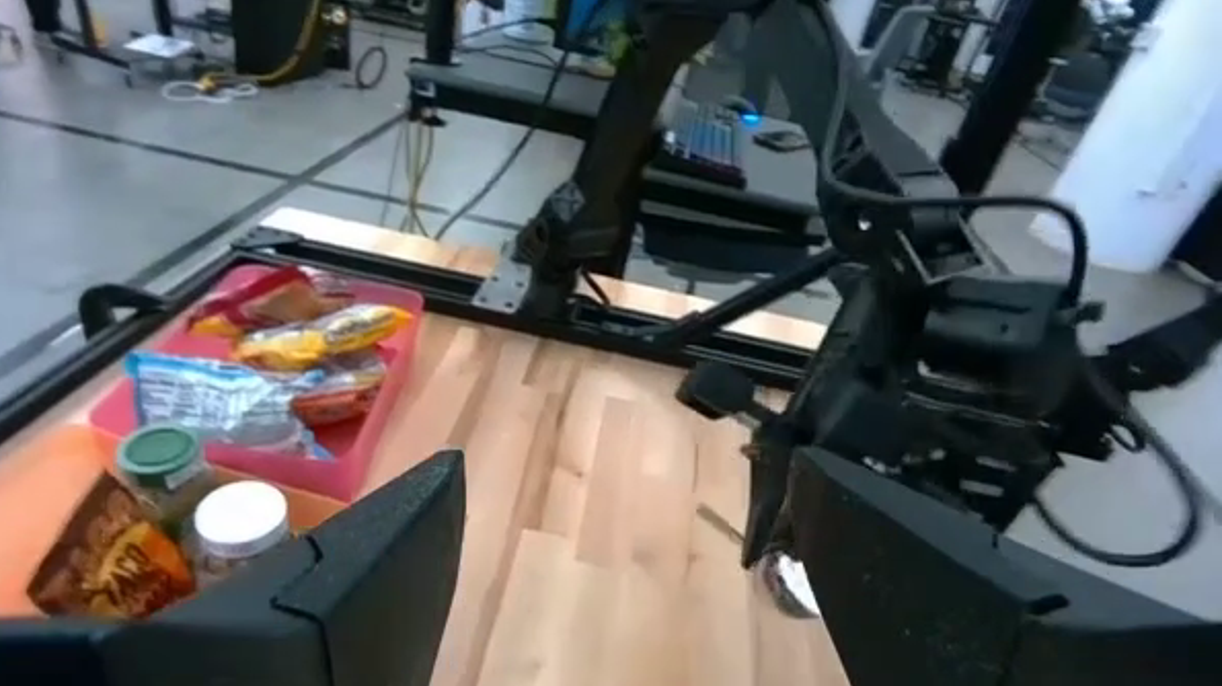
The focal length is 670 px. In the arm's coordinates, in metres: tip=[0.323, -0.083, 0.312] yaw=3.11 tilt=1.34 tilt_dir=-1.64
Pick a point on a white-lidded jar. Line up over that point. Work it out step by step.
White-lidded jar: at (243, 514)
Spot straight below the gripper: below the picture
Offset right in the picture ≈ -0.153 m
Offset up in the picture ≈ 0.171 m
Picture right, in the arm's axes = (cos(yaw), sin(yaw)) = (cos(3.11), sin(3.11)) = (-1.000, 0.032)
Picture up, in the arm's axes = (-sin(yaw), cos(yaw)) = (-0.032, -1.000)
Move = offset right * picture right + offset up * picture up = -0.153 * (-1.000, 0.032) + 0.171 * (-0.032, -1.000) = (0.148, -0.176) m
Goal = tip + move = (0.323, -0.083) + (0.148, -0.176) = (0.471, -0.259) m
Length of the move = sqrt(0.148^2 + (-0.176)^2) = 0.230 m
Lined up before moving (within 0.02 m)? 0.230 >= 0.02, so no
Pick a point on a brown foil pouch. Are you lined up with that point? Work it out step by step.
Brown foil pouch: at (116, 572)
Spot straight below the gripper: below the picture
Offset right in the picture ≈ -0.213 m
Offset up in the picture ≈ 0.147 m
Picture right, in the arm's axes = (cos(yaw), sin(yaw)) = (cos(3.11), sin(3.11)) = (-1.000, 0.032)
Picture up, in the arm's axes = (-sin(yaw), cos(yaw)) = (-0.032, -1.000)
Move = offset right * picture right + offset up * picture up = -0.213 * (-1.000, 0.032) + 0.147 * (-0.032, -1.000) = (0.208, -0.154) m
Goal = tip + move = (0.323, -0.083) + (0.208, -0.154) = (0.531, -0.237) m
Length of the move = sqrt(0.208^2 + (-0.154)^2) = 0.259 m
Lined up (within 0.02 m)? 0.259 >= 0.02, so no
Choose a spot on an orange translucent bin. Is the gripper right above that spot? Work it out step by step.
Orange translucent bin: at (325, 477)
Spot straight below the gripper: below the picture
Offset right in the picture ≈ -0.145 m
Offset up in the picture ≈ 0.282 m
Picture right, in the arm's axes = (cos(yaw), sin(yaw)) = (cos(3.11), sin(3.11)) = (-1.000, 0.032)
Picture up, in the arm's axes = (-sin(yaw), cos(yaw)) = (-0.032, -1.000)
Move = offset right * picture right + offset up * picture up = -0.145 * (-1.000, 0.032) + 0.282 * (-0.032, -1.000) = (0.136, -0.287) m
Goal = tip + move = (0.323, -0.083) + (0.136, -0.287) = (0.459, -0.370) m
Length of the move = sqrt(0.136^2 + (-0.287)^2) = 0.318 m
Lined up (within 0.02 m)? 0.318 >= 0.02, so no
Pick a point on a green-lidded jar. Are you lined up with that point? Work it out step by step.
Green-lidded jar: at (165, 469)
Spot straight below the gripper: below the picture
Offset right in the picture ≈ -0.207 m
Offset up in the picture ≈ 0.198 m
Picture right, in the arm's axes = (cos(yaw), sin(yaw)) = (cos(3.11), sin(3.11)) = (-1.000, 0.032)
Picture up, in the arm's axes = (-sin(yaw), cos(yaw)) = (-0.032, -1.000)
Move = offset right * picture right + offset up * picture up = -0.207 * (-1.000, 0.032) + 0.198 * (-0.032, -1.000) = (0.201, -0.205) m
Goal = tip + move = (0.323, -0.083) + (0.201, -0.205) = (0.524, -0.288) m
Length of the move = sqrt(0.201^2 + (-0.205)^2) = 0.287 m
Lined up (within 0.02 m)? 0.287 >= 0.02, so no
